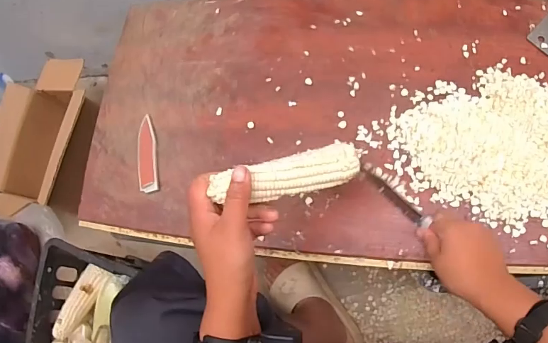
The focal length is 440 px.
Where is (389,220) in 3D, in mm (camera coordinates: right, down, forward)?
(141, 61, 522)

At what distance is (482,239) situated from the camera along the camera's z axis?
16.82 inches

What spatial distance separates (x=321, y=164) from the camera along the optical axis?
0.425m

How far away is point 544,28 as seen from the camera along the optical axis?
1.661 ft

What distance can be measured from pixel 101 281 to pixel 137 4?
527 mm

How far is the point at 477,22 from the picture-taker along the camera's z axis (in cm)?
54.0

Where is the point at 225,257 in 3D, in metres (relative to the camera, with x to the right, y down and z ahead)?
(-0.042, 0.072, 0.363)

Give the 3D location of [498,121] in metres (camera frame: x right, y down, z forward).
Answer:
(0.280, -0.063, 0.491)

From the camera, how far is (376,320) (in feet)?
2.453

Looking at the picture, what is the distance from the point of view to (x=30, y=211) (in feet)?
3.416

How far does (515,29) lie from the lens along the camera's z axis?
0.521m

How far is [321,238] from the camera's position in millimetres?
543

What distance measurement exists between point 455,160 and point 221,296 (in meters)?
0.325

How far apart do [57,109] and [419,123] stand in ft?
2.559

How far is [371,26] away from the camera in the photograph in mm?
586
